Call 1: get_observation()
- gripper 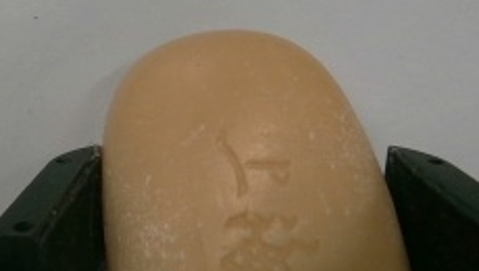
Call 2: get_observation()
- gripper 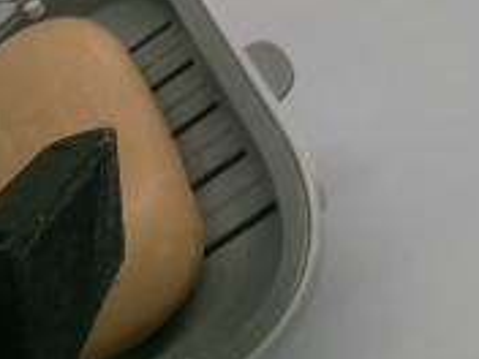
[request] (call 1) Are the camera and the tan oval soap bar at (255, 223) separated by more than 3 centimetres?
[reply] Yep
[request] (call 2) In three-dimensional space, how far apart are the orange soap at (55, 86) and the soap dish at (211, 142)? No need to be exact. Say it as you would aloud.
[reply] Four centimetres
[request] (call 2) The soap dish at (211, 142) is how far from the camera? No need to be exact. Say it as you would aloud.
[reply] Sixteen centimetres
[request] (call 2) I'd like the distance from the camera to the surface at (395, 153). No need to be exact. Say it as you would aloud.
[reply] Twenty-one centimetres
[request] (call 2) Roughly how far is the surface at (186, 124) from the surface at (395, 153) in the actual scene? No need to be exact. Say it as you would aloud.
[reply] Eight centimetres
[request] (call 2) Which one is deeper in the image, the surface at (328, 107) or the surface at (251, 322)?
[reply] The surface at (328, 107)
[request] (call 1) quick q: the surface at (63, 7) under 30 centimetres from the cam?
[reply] Yep
